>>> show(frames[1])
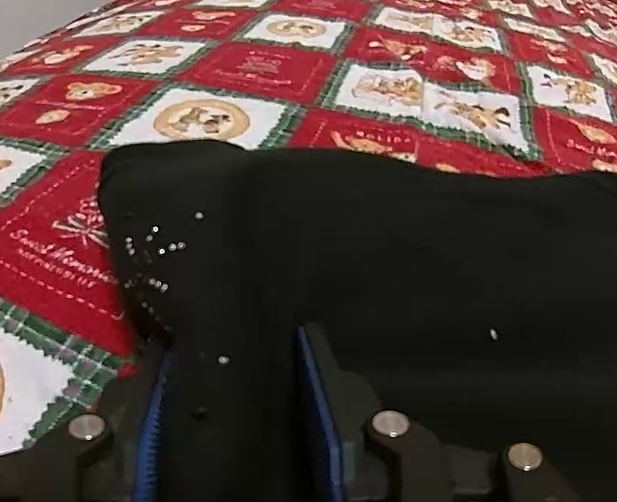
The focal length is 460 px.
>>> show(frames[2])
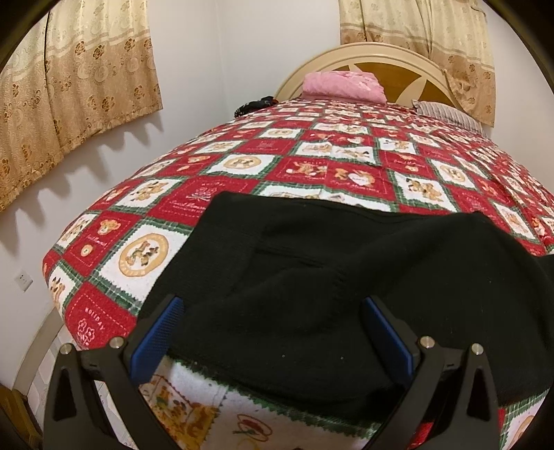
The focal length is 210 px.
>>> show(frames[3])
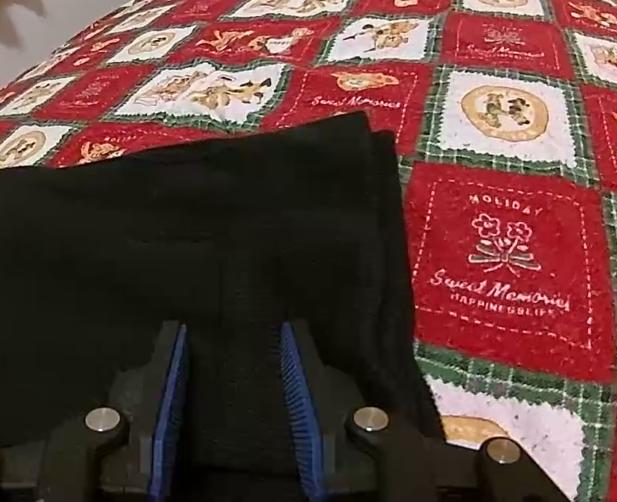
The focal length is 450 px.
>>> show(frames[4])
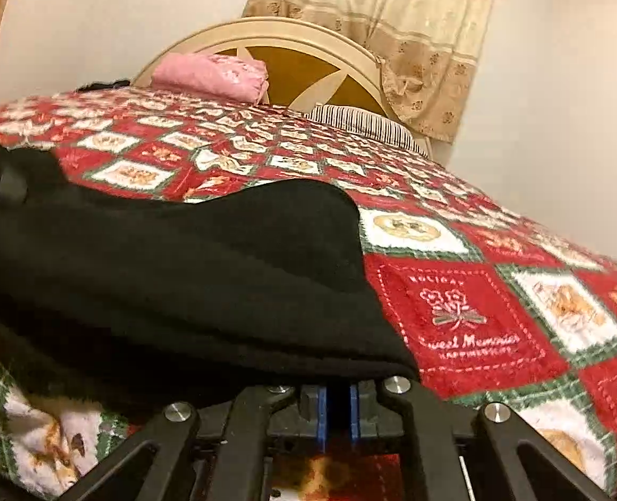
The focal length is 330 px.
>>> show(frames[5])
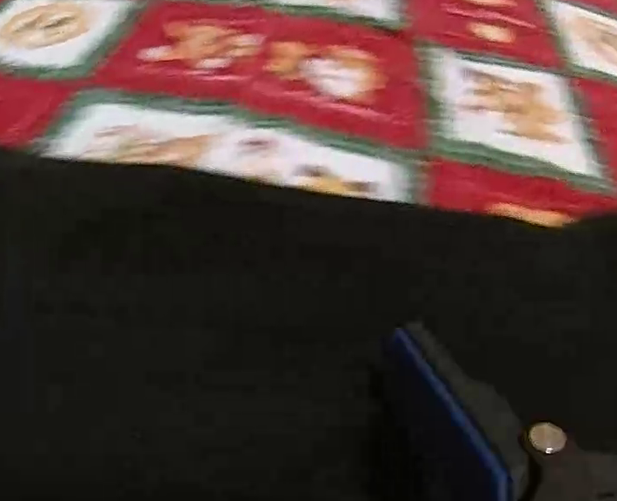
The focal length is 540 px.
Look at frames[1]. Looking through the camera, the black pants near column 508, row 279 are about 154 mm away.
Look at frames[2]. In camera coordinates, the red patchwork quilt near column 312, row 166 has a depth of 271 mm.
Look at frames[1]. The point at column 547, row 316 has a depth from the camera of 144 mm.
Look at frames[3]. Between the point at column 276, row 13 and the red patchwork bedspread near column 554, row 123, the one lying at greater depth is the point at column 276, row 13.
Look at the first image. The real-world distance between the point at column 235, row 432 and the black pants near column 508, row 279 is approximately 108 mm.
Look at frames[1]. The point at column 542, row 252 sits 165 mm from the camera.
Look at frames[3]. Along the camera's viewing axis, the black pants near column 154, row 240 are 161 mm out.
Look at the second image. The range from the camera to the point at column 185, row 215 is 201 mm.
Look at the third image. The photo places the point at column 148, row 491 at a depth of 62 mm.
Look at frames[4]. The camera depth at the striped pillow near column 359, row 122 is 1520 mm.
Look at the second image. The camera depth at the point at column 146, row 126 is 1056 mm.
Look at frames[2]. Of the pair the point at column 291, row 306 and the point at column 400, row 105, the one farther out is the point at column 400, row 105.
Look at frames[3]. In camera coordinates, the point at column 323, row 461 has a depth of 72 mm.
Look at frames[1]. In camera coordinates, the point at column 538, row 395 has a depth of 124 mm.
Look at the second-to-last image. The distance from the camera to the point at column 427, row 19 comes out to 1541 mm.
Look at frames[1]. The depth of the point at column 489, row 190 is 188 mm.
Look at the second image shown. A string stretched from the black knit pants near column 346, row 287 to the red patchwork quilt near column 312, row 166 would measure 201 mm.
